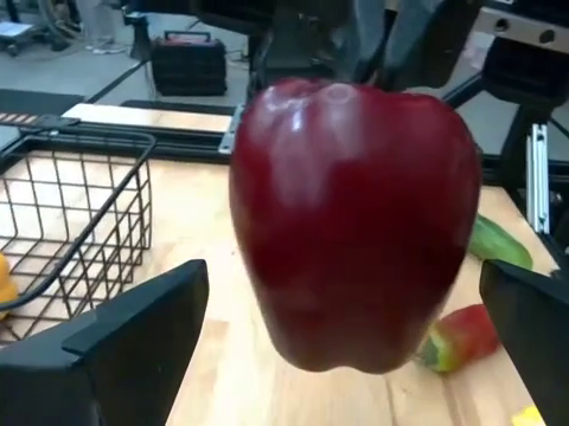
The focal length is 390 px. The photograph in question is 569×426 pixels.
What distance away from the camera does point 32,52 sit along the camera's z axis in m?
3.854

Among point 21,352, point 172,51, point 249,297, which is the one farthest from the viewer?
point 172,51

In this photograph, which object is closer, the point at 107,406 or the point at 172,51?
the point at 107,406

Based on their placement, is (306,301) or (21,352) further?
(306,301)

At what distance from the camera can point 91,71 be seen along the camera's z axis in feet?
11.535

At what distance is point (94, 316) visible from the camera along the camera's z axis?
7.4 centimetres

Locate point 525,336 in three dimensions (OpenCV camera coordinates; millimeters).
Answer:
(56, 29, 84)

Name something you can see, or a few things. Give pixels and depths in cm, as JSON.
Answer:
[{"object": "apple", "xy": [356, 225], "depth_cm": 8.4}]

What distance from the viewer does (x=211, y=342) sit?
1.119ft

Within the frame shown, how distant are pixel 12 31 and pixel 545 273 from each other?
4.919 m

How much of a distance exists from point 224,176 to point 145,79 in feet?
10.106

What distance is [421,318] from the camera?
10.0 cm

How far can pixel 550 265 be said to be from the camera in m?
0.437

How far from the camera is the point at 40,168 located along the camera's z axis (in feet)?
1.834

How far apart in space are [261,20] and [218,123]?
509 millimetres

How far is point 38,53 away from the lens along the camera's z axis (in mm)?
3830

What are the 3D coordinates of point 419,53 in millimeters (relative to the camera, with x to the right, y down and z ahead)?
(43, -51, 121)
